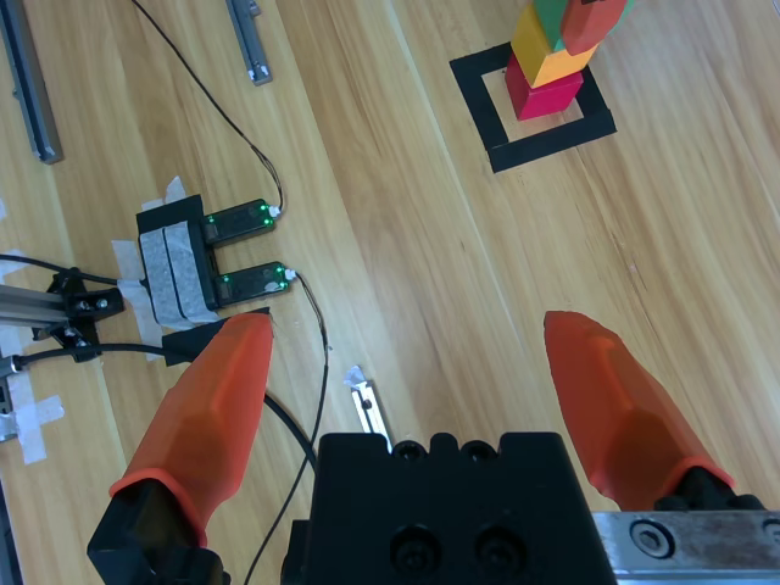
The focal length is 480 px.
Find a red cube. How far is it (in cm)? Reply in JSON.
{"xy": [551, 98], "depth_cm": 34.7}
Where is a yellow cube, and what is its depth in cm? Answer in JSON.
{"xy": [542, 66], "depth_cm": 30.5}
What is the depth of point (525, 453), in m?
0.079
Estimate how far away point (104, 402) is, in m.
0.371
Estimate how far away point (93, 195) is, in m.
0.392
